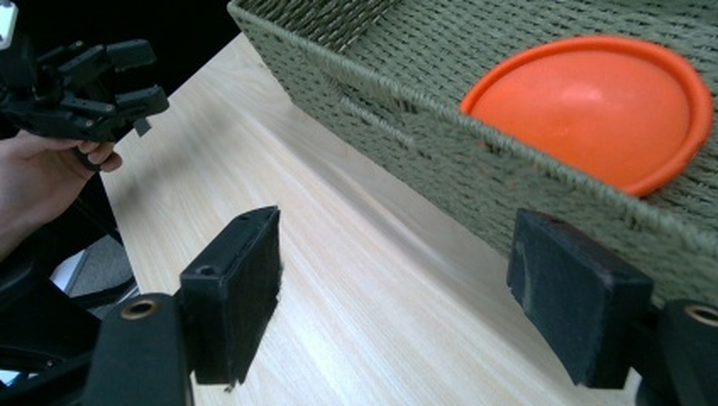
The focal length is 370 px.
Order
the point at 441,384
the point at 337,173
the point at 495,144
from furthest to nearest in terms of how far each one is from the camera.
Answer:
the point at 337,173, the point at 441,384, the point at 495,144

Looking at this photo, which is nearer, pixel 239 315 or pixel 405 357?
pixel 239 315

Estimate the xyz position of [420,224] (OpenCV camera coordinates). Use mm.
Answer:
(47, 16, 278)

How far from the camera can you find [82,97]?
375 millimetres

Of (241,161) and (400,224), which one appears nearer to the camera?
(400,224)

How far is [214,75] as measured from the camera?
0.534 m

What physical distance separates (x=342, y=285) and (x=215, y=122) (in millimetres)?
301

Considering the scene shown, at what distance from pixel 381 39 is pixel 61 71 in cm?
32.3

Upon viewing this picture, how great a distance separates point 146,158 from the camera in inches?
19.37

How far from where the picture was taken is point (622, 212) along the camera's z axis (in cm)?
12.1

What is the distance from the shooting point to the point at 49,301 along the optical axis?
1.433ft

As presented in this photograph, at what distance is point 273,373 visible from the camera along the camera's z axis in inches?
10.47

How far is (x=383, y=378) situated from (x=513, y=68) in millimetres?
253

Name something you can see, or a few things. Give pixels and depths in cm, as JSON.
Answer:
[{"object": "bright orange disc", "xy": [595, 105], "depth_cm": 25.5}]

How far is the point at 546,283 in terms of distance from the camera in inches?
3.34

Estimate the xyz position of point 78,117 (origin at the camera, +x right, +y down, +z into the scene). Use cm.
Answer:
(-25.2, -7.7, 32.9)

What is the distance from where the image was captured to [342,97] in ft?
0.894

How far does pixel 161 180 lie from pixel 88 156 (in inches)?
3.04
